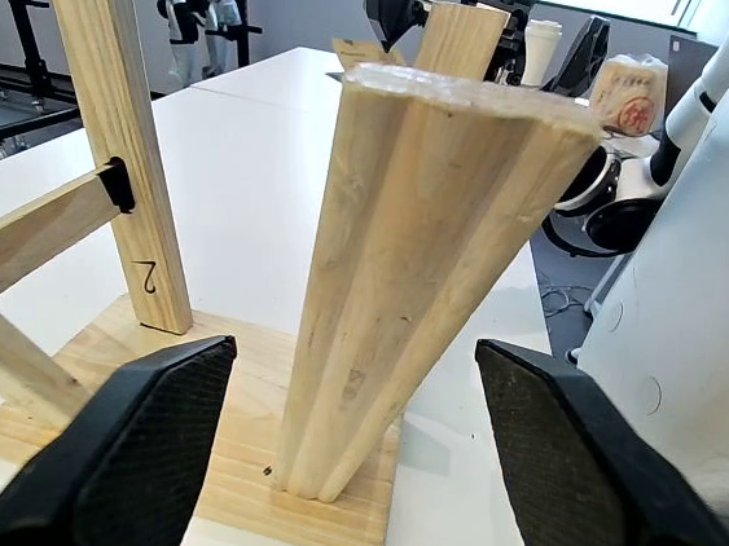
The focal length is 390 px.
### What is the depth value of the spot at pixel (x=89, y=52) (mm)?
195 mm.

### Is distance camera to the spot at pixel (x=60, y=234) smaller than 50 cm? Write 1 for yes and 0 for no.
1

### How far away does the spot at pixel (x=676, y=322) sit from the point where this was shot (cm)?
19.9 cm.

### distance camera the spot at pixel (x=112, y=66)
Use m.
0.199 m.

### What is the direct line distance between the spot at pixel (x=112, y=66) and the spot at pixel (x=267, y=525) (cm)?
24.0 cm.

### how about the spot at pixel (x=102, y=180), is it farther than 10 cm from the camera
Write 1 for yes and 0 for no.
1

